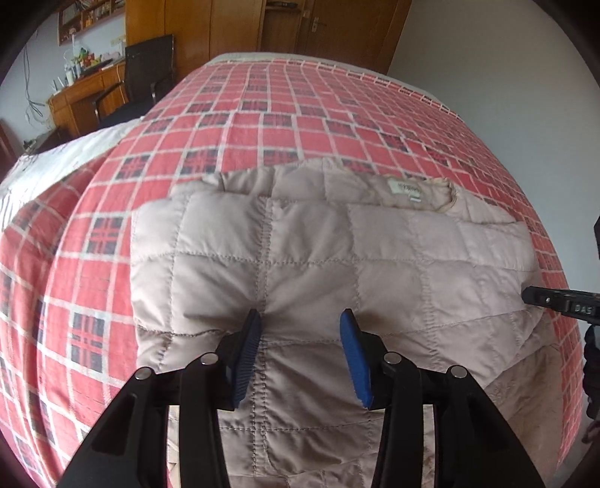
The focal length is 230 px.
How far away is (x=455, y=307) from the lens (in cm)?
13.8

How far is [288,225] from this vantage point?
147mm

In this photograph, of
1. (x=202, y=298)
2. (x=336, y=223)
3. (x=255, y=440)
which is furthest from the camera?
(x=336, y=223)

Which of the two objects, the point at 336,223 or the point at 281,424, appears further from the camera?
the point at 336,223

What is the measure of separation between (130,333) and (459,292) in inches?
9.80

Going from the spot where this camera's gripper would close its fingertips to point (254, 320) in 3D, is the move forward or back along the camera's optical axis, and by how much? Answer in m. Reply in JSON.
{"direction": "back", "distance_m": 0.024}

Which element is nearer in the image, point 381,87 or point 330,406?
point 330,406

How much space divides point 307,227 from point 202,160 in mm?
159

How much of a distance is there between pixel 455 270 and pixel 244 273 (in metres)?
0.161

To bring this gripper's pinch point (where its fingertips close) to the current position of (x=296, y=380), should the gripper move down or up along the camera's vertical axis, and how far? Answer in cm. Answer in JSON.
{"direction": "down", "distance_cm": 3.0}

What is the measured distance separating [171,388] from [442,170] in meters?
0.399

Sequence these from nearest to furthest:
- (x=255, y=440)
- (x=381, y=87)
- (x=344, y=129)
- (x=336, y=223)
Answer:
(x=255, y=440) → (x=336, y=223) → (x=344, y=129) → (x=381, y=87)

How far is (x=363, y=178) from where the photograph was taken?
0.718 ft

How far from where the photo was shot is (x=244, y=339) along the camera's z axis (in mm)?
89

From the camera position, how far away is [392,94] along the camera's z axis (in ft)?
1.654

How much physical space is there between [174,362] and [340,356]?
3.58 inches

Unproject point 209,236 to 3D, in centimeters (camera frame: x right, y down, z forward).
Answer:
(-5.6, -1.1, 13.4)

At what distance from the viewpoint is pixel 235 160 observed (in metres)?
0.224

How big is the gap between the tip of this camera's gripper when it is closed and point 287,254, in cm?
3.6

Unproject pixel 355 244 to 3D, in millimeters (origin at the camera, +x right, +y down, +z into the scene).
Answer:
(38, -7, 150)

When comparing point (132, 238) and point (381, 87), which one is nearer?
point (132, 238)

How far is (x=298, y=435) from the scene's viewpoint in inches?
3.54

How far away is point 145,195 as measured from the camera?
18.7 cm

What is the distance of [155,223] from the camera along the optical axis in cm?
13.6

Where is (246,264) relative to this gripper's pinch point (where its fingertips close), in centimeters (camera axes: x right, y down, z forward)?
(-3.1, -2.9, 0.1)

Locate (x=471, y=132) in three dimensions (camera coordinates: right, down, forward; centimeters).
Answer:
(61.0, -43.4, 54.6)

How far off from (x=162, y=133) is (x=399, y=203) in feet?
1.037
